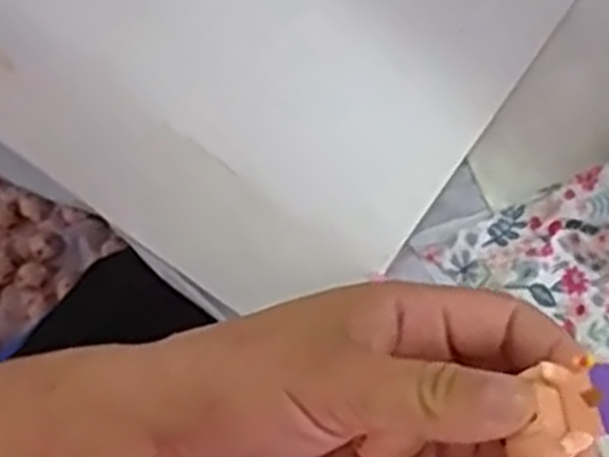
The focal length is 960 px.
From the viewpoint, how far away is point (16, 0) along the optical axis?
0.433 metres

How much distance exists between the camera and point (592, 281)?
0.354 meters

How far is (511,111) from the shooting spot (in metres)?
0.377

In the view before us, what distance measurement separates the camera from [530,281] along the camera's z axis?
356 mm

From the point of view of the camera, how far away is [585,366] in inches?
10.57

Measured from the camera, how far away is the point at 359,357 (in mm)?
275

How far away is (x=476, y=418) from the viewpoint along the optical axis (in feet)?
0.866

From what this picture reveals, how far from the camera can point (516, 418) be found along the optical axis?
26.3 cm
